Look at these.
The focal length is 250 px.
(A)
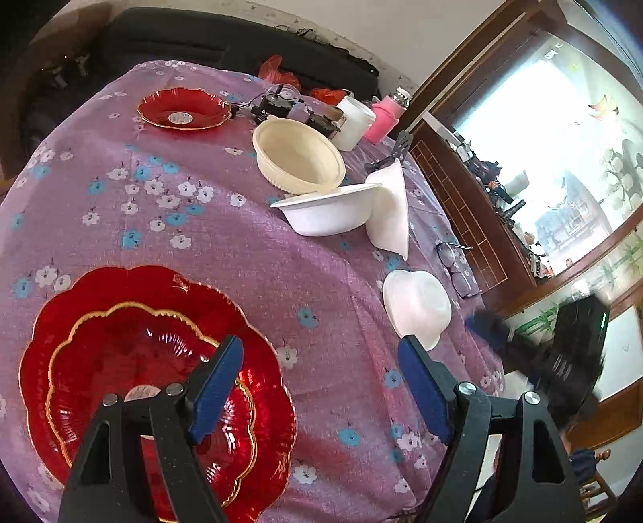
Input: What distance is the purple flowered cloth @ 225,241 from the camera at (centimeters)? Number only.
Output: 24.7
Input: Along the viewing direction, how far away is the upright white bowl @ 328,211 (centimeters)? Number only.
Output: 24.3
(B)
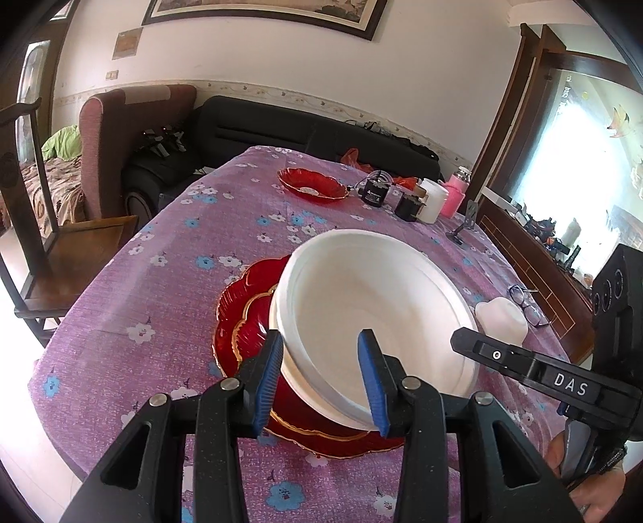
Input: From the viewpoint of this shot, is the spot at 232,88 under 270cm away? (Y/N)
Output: Y.
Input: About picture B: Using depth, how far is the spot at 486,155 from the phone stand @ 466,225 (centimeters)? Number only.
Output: 144.0
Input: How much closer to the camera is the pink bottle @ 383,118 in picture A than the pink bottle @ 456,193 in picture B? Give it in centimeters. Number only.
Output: 14.5
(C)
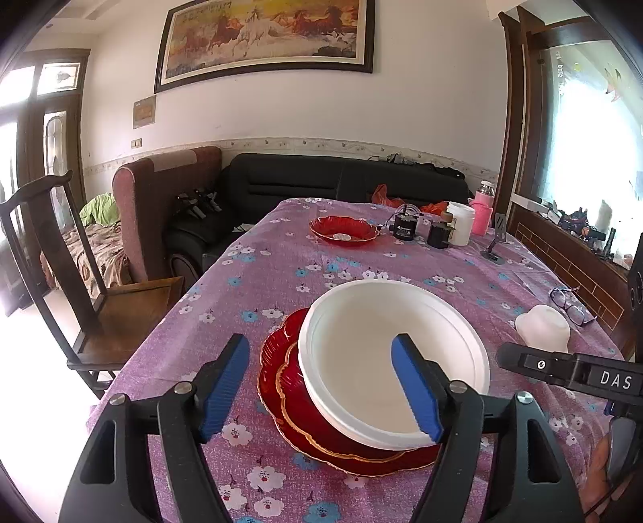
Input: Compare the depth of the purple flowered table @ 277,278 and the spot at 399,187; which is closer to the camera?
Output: purple flowered table @ 277,278
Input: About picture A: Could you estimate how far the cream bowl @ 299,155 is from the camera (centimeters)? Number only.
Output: 36.6
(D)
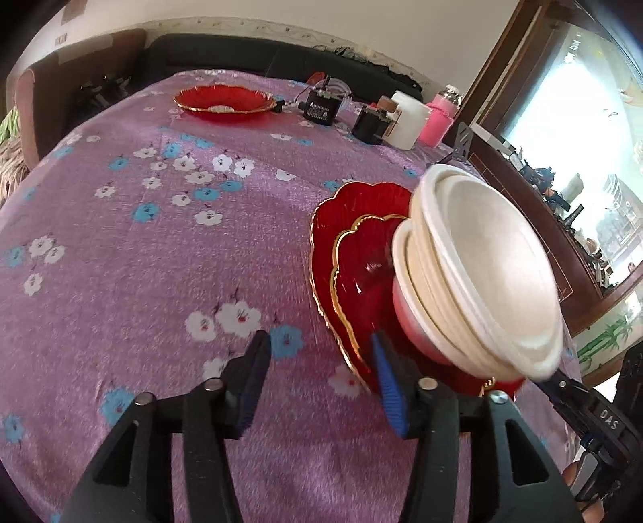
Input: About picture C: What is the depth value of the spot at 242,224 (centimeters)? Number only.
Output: 165.5
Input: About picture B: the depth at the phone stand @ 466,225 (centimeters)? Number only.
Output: 58.4
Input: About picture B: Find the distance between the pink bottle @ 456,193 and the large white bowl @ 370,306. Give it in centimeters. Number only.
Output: 70.6
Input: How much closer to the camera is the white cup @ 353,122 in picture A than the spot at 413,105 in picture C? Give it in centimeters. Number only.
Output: 103.9
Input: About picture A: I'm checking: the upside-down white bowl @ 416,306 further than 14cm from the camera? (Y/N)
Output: Y.
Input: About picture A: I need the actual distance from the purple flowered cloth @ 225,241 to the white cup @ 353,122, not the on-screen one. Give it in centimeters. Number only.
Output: 37.3
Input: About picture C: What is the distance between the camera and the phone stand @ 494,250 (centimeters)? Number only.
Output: 61.2
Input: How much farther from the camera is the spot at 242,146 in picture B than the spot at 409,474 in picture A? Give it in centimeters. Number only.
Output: 121.9
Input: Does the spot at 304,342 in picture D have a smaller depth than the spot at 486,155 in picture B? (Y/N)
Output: Y.
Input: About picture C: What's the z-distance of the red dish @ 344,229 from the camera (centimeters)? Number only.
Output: 61.2
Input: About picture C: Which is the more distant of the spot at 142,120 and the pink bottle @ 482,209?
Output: spot at 142,120
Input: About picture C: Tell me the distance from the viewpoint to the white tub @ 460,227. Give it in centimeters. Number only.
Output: 58.5
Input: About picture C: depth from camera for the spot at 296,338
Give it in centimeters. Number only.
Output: 25.0
